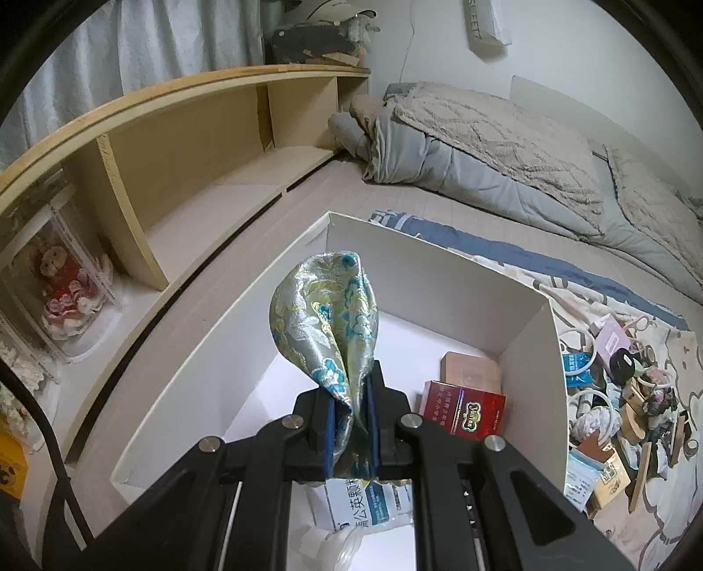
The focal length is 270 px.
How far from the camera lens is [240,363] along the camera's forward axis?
0.208m

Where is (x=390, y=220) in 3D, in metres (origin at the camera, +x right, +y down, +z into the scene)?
(0.080, -0.155, 0.498)

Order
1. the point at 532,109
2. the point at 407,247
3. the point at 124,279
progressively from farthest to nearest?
the point at 532,109 > the point at 124,279 > the point at 407,247

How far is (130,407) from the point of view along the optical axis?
0.780 feet

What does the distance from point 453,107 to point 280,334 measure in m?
0.760

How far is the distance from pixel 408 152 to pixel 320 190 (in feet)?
0.771

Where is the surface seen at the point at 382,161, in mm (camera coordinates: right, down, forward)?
(80, -335, 583)

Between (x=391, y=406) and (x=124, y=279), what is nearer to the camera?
(x=391, y=406)

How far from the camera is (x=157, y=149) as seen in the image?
0.416 metres

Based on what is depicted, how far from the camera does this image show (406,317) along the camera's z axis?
0.328m

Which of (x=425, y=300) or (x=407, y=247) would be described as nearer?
(x=407, y=247)

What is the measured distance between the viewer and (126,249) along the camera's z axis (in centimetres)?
28.6

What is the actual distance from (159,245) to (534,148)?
947mm

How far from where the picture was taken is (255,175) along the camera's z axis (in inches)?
24.52

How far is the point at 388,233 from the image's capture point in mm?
267

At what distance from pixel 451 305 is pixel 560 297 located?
0.805ft

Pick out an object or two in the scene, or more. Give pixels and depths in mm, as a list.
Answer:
- red packet (466, 415): 223 mm
- open white box (440, 259): 263 mm
- tan box (472, 374): 272 mm
- white sachet (365, 505): 175 mm

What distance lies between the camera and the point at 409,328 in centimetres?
32.3
